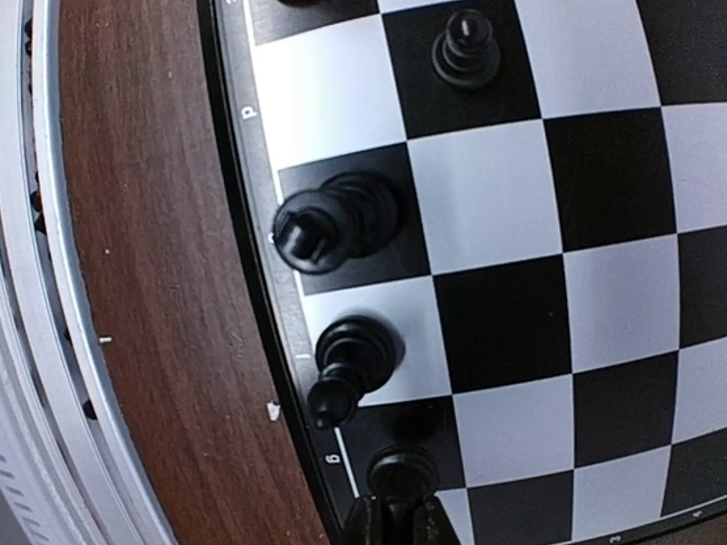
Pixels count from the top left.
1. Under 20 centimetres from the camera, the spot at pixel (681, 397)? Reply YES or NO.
YES
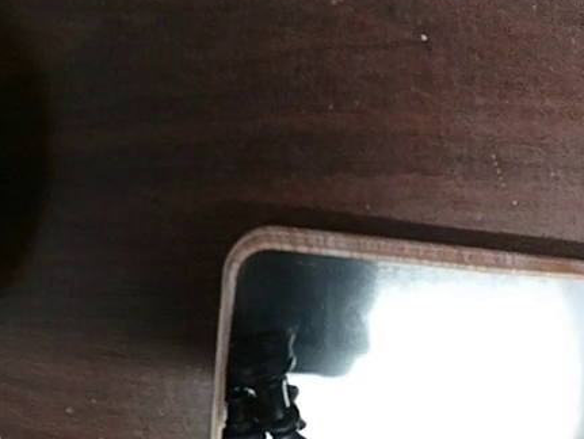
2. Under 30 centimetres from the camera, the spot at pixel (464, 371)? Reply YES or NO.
YES
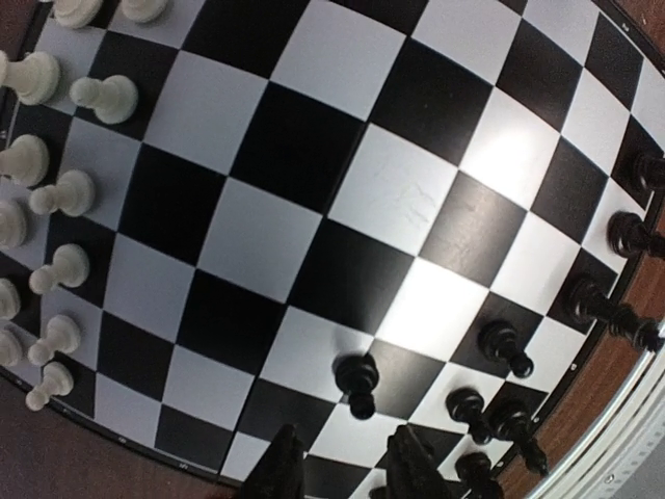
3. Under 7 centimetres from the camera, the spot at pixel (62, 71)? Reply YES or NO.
NO
